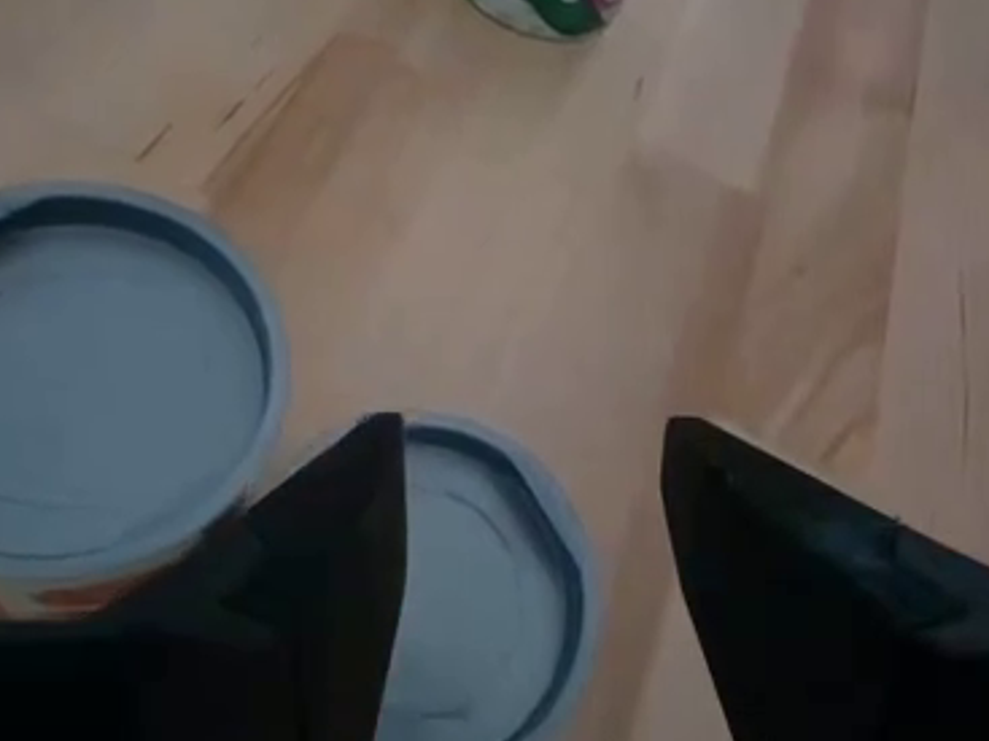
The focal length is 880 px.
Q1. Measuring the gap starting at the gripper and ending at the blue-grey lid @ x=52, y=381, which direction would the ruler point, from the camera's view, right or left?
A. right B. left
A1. B

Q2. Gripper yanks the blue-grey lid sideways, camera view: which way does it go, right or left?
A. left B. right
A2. B

